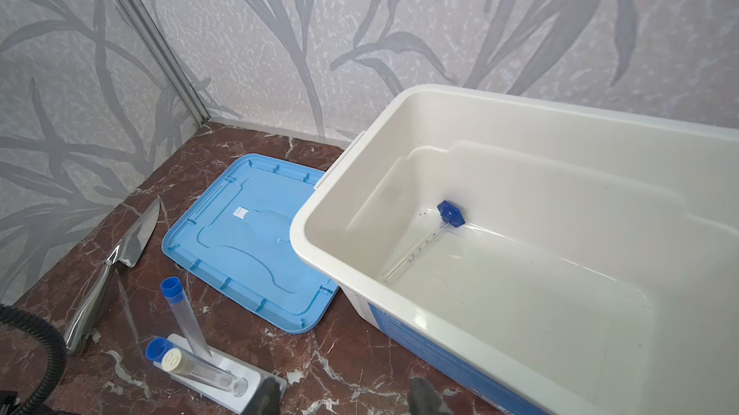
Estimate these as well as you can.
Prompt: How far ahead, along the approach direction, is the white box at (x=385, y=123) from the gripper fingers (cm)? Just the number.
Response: 25.2

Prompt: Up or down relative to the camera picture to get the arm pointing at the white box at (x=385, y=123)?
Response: up

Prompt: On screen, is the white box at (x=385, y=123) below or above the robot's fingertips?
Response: above

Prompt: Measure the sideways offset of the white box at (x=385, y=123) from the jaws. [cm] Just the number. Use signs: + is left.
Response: -5.0

